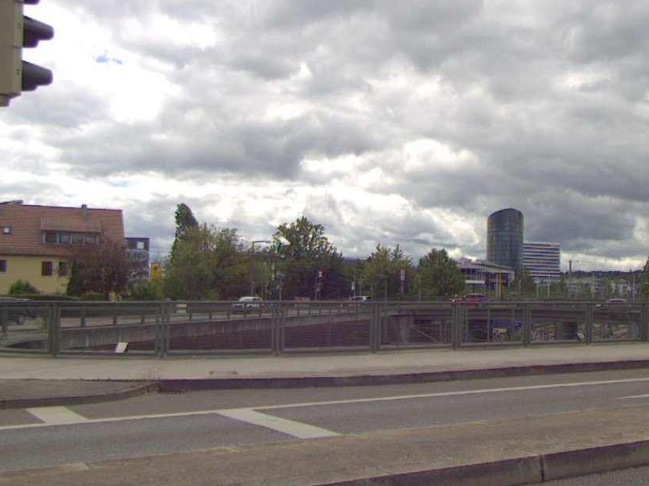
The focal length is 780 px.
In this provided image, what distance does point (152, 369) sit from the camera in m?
12.8

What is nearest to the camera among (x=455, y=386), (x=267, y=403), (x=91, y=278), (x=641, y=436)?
(x=641, y=436)

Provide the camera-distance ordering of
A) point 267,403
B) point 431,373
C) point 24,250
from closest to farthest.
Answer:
point 267,403 < point 431,373 < point 24,250

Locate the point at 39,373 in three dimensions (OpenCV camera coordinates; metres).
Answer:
(-4.61, 2.05, 12.46)

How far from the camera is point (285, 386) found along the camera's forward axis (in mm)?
12281

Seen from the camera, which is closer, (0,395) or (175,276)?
(0,395)

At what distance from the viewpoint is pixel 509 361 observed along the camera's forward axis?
14.9m

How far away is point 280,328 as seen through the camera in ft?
52.0

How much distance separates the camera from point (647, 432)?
21.6 ft

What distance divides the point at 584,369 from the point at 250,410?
8.07 metres

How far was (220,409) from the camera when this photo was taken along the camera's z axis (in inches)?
378

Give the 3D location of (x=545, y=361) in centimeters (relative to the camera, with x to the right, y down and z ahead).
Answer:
(442, 229, 1542)

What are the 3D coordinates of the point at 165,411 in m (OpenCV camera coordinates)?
(-1.99, 2.02, 9.57)

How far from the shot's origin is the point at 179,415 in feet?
30.0

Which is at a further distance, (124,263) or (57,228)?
(57,228)

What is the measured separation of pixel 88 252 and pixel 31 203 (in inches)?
841

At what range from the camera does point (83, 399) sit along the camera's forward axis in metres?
10.4

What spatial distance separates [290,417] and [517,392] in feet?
13.0

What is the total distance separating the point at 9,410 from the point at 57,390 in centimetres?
102

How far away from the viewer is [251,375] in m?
12.5

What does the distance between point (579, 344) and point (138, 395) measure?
1180 centimetres

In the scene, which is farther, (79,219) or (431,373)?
(79,219)

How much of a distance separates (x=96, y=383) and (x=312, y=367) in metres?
3.67
